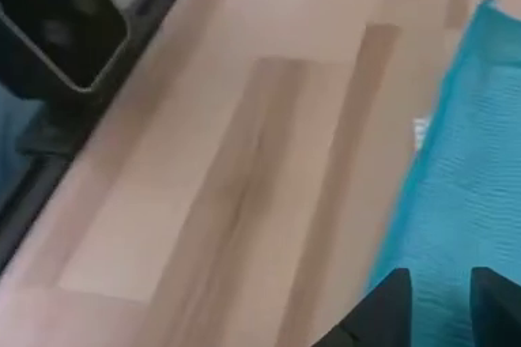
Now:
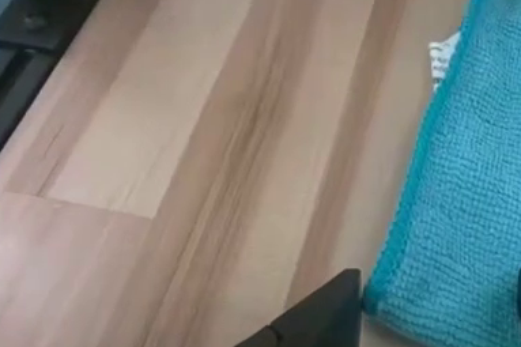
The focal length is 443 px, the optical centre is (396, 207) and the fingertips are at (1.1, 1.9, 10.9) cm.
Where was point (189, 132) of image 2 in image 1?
[181, 224]
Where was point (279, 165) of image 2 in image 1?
[261, 249]
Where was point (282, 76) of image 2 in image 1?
[264, 167]
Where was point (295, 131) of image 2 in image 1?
[276, 216]
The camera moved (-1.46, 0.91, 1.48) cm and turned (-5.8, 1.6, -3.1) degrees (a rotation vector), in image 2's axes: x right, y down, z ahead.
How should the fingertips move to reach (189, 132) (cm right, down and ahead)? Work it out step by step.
Match in image 1: (181, 224)
Lens distortion: small
Without the rotation = (181, 224) rotated by (5.8, -1.6, 3.1) degrees = (166, 167)
Parallax in y = 167 - 132 = 35 px
Pixels from centre = 167 - 207 = -40 px
Depth = (focal length * move down - pixels from centre * move ahead) / parallax = (443 * 0.91 - (-40) * 1.48) / 35 = (403.13 - (-59.2)) / 35 = 462.33 / 35 = 13.2 cm
Right of the camera = (x - centre x) * depth / focal length = (189 - 396) * 13.2 / 443 = -6.2 cm
Down from the camera = (y - centre y) * depth / focal length = (132 - 207) * 13.2 / 443 = -2.2 cm
From the fingertips = (right, down, depth) - fingertips = (-6.2, -2.2, 13.2) - (1.1, 1.9, 10.9) = (-7.3, -4.1, 2.3) cm
Between the fingers? no
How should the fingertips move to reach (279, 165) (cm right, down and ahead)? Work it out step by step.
Match in image 1: (261, 249)
Lens distortion: small
Without the rotation = (261, 249) rotated by (5.8, -1.6, 3.1) degrees = (247, 196)
Parallax in x = 247 - 279 = -32 px
Pixels from centre = 247 - 396 = -149 px
Depth = (focal length * move right - pixels from centre * move ahead) / parallax = (443 * (-1.46) - (-149) * 1.48) / (-32) = (-646.78 - (-220.52)) / (-32) = -426.26 / (-32) = 13.3 cm
Right of the camera = (x - centre x) * depth / focal length = (279 - 396) * 13.3 / 443 = -3.5 cm
Down from the camera = (y - centre y) * depth / focal length = (165 - 207) * 13.3 / 443 = -1.3 cm
From the fingertips = (right, down, depth) - fingertips = (-3.5, -1.3, 13.3) - (1.1, 1.9, 10.9) = (-4.6, -3.2, 2.4) cm
Between the fingers? no
